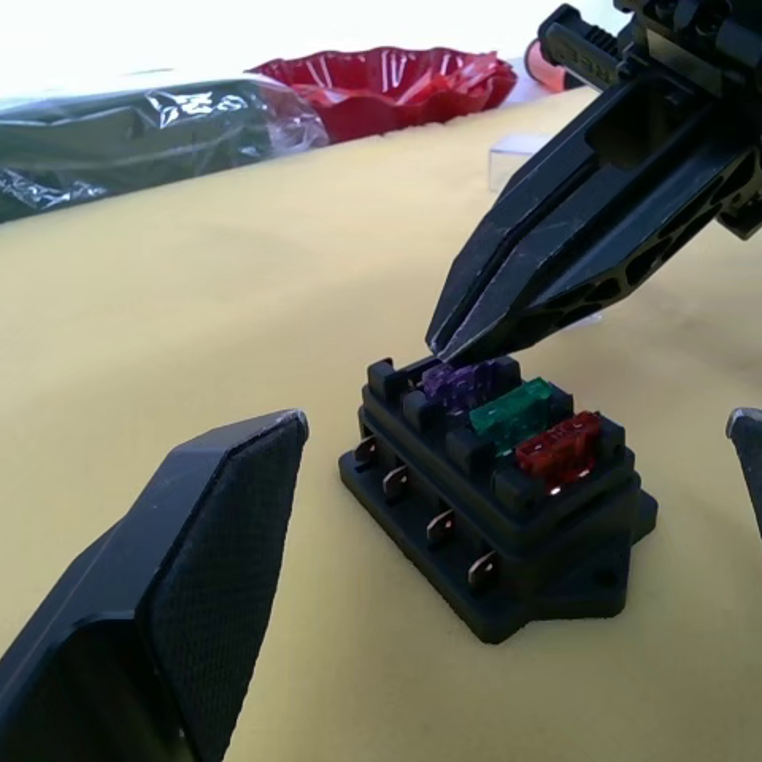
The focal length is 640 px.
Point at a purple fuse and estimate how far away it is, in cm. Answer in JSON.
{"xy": [467, 388], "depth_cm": 14.8}
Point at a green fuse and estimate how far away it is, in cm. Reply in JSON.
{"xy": [510, 419], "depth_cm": 13.4}
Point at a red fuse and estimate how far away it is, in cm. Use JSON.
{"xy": [559, 456], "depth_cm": 12.8}
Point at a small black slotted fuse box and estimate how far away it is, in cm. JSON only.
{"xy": [510, 496], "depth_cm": 12.4}
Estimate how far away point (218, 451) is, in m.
0.077
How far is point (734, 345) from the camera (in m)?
0.226
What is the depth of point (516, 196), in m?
0.135
